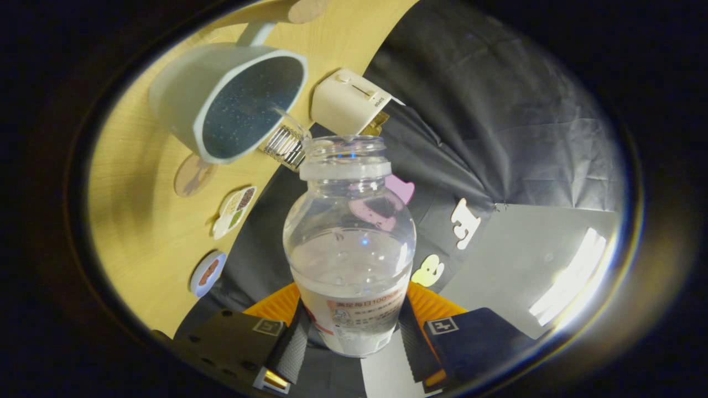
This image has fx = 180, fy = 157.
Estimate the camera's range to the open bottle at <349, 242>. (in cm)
7.3 cm
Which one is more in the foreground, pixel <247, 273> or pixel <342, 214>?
Pixel <342, 214>
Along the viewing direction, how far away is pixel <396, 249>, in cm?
7.8 cm
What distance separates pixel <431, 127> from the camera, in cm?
91.1 cm
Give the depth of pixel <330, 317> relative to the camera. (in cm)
8.0 cm
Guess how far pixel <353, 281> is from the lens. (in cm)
7.2 cm
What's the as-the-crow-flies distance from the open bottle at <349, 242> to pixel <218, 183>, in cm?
30.6 cm
